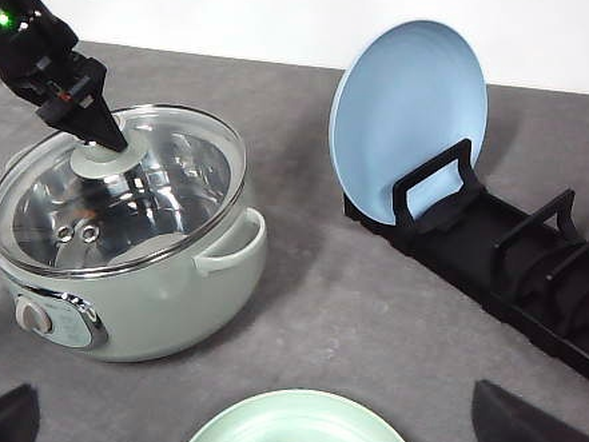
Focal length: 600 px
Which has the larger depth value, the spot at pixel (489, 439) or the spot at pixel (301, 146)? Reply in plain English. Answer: That would be the spot at pixel (301, 146).
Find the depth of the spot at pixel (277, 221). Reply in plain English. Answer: Approximately 693 millimetres.
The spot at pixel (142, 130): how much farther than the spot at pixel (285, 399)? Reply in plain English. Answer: About 119 millimetres.
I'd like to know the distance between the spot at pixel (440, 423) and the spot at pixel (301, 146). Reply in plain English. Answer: approx 417 millimetres
